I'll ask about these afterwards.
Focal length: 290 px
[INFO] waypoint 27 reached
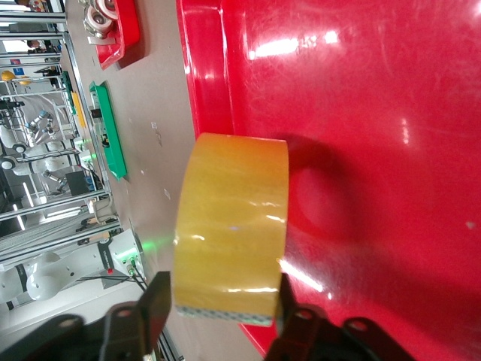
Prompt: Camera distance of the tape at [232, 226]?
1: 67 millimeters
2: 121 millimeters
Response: 2

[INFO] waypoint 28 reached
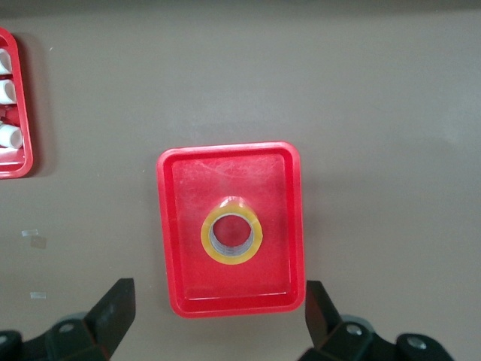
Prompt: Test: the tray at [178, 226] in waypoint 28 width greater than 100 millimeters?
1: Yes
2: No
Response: 1

